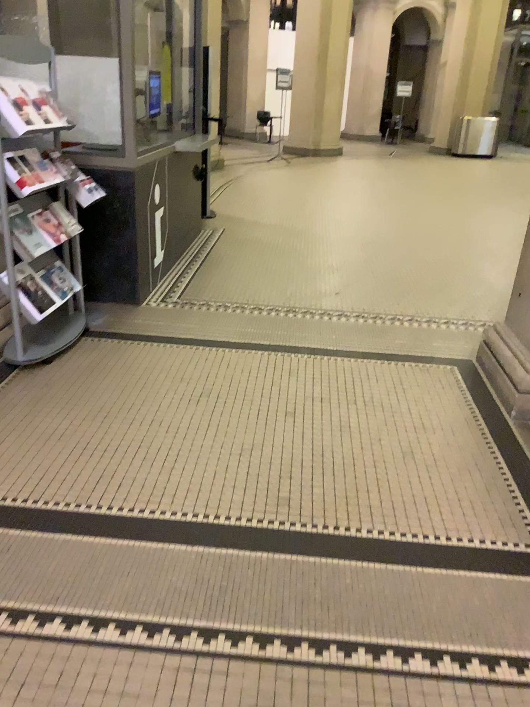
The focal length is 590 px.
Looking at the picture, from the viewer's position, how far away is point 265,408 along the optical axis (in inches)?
114

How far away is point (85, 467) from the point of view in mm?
2393

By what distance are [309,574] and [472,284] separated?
3532 millimetres

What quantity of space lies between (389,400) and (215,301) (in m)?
1.73

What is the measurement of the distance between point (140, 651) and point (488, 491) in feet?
4.85

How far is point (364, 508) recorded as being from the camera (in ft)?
7.36

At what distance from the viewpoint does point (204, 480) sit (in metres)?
2.36

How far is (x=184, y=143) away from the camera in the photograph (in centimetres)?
488

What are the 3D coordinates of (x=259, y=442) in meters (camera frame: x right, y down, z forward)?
(-0.02, 0.43, 2.63)

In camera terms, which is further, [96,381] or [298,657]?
[96,381]

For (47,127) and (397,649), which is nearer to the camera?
(397,649)

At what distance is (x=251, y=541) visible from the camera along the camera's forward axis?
205cm

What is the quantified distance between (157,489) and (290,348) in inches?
59.4

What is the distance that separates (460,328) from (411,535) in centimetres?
224

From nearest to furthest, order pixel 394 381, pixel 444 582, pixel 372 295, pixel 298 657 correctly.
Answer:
pixel 298 657 < pixel 444 582 < pixel 394 381 < pixel 372 295

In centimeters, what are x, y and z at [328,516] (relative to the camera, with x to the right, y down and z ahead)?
(24, 64, 219)

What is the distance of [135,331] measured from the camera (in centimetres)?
370

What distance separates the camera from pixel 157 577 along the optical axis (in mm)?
1878

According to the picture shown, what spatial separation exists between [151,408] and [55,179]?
52.2 inches

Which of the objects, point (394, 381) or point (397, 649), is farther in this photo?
point (394, 381)

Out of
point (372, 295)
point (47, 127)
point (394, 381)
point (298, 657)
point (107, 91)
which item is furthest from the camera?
point (372, 295)

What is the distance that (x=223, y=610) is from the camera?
177 centimetres

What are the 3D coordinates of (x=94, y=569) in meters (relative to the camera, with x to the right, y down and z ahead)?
(-0.55, 0.72, 1.89)
